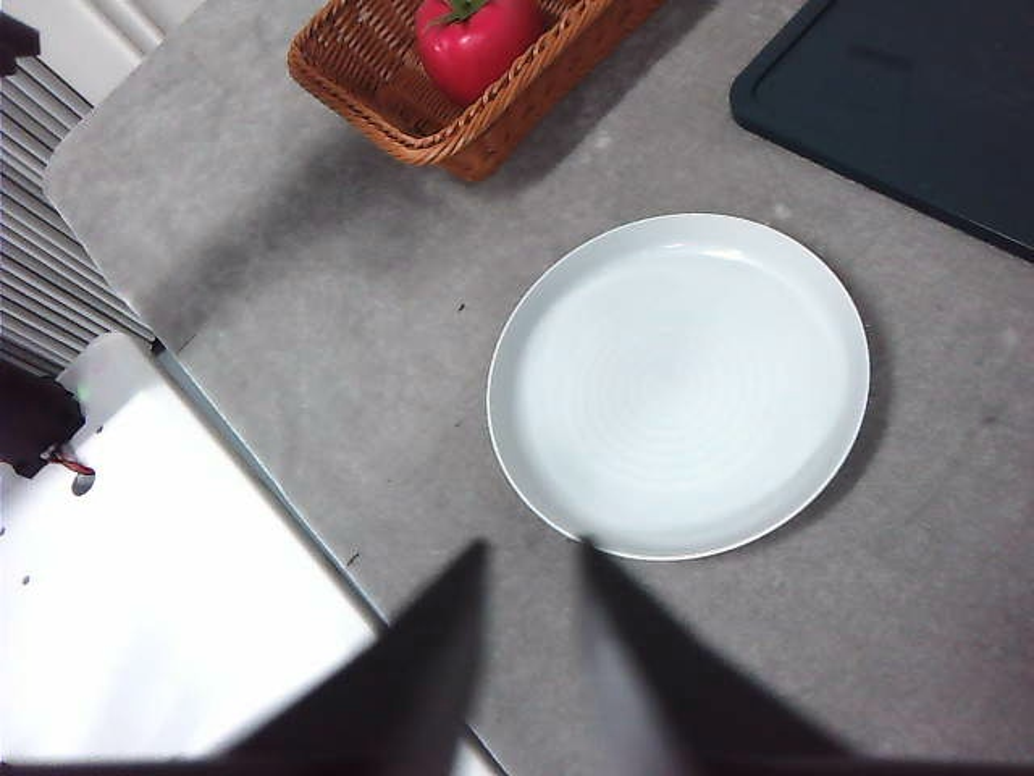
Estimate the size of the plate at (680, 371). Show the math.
Actual size ≈ 18.3 cm
Edge pixels: (488, 386), (868, 386)
Size in pixels = 868 - 488 = 380 px
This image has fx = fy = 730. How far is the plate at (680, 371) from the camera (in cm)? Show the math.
Distance from the camera = focal length · actual size / size in pixels = 730 · 18.3 / 380 = 35.2 cm
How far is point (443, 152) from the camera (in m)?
0.41
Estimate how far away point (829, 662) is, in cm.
29.8
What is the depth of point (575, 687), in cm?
32.8
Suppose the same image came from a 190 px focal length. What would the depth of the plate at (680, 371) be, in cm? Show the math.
Distance from the camera = focal length · actual size / size in pixels = 190 · 18.3 / 380 = 9.2 cm
